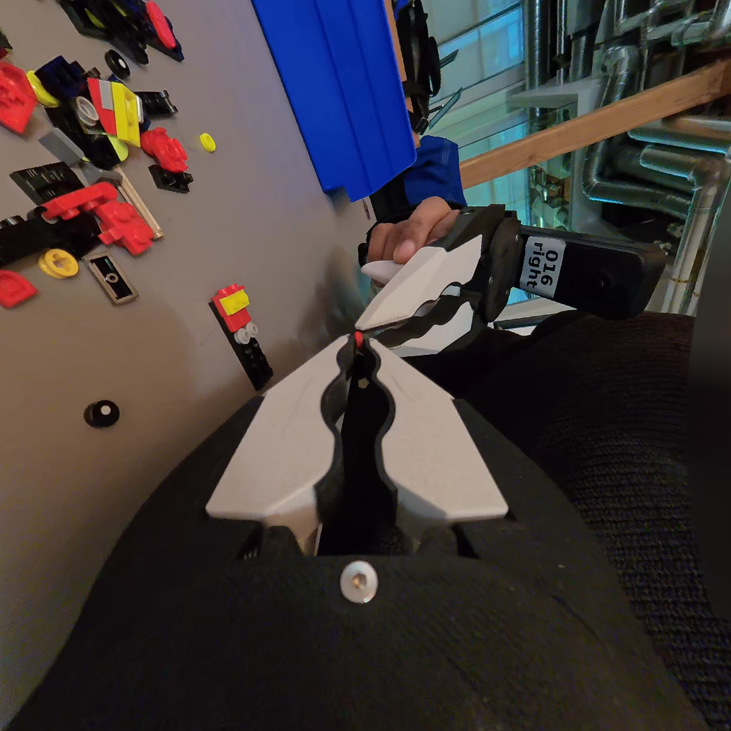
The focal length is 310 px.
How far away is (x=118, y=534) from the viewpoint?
0.091m

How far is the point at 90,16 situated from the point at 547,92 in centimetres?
534.3

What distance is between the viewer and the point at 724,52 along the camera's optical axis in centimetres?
218.4

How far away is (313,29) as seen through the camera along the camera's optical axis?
0.265 metres

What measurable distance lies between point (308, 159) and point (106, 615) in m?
0.367

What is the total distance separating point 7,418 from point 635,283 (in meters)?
0.268

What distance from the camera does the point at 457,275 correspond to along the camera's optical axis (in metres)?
0.184

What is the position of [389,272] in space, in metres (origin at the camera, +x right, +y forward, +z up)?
(0.014, 0.186, 0.055)

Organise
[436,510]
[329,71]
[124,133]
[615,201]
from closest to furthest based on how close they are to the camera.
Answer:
[436,510] < [124,133] < [329,71] < [615,201]

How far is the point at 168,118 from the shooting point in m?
0.145

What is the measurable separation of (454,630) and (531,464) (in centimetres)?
4.3

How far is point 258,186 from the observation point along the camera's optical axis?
211mm

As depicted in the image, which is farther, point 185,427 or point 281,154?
point 281,154

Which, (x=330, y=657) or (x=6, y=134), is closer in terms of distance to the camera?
(x=330, y=657)

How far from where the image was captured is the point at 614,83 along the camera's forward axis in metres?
2.873

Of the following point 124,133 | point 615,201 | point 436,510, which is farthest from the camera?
point 615,201

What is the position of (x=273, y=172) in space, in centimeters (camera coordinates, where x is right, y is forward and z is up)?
(-6.9, 23.8, 14.5)

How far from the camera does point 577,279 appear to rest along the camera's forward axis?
208mm

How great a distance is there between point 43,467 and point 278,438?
2.34 inches

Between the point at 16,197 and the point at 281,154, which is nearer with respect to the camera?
the point at 16,197

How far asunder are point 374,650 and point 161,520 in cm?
4.7

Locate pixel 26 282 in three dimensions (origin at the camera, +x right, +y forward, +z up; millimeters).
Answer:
(-87, 81, 21)

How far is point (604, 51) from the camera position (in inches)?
123.27
